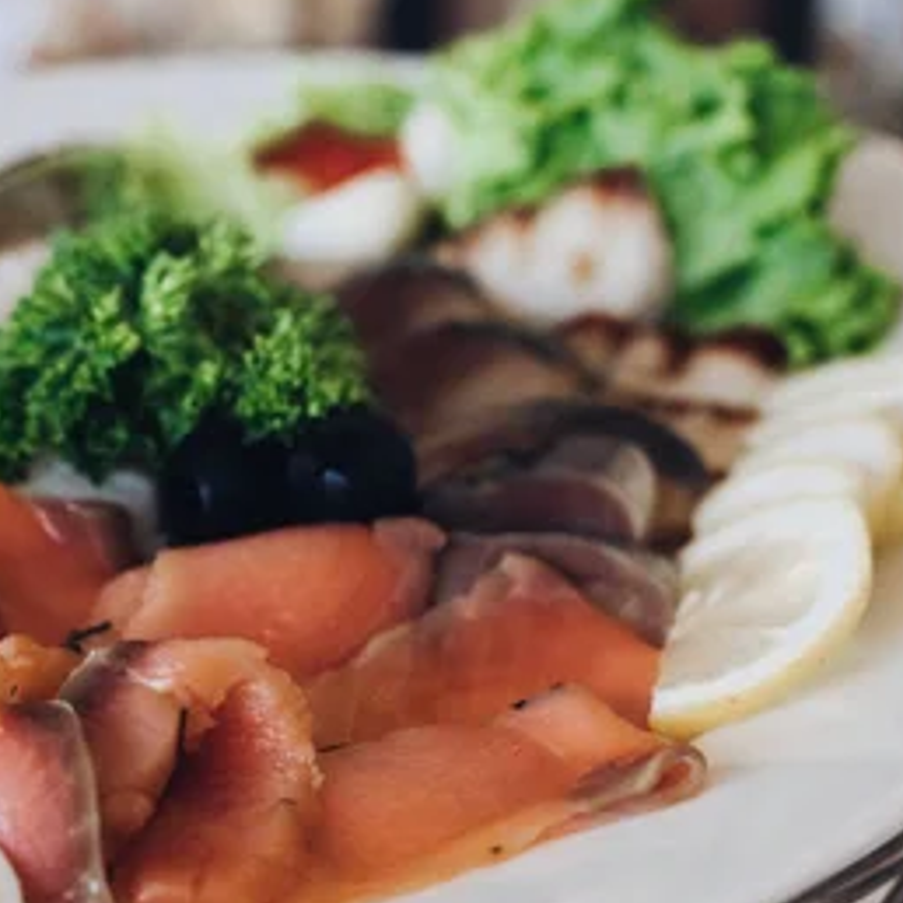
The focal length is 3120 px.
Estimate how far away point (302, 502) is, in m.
0.638
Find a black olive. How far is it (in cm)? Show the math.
Position in the image: (348, 470)
Edge pixels: (285, 481), (414, 460)
Span in the image = √((414 - 285)² + (481 - 460)²) = 131 px
Physical span ≈ 2.7 cm
Depth = focal length × physical span / span in the image = 3120 × 2.7 / 131 = 64.3 cm
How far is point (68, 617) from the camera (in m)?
0.627
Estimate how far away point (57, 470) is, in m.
0.661
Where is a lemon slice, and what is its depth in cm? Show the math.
Position in the image: (761, 610)
Edge pixels: (659, 729), (852, 505)
Span in the image = √((852 - 659)² + (729 - 505)²) = 296 px
Physical span ≈ 5.8 cm
Depth = focal length × physical span / span in the image = 3120 × 5.8 / 296 = 61.1 cm
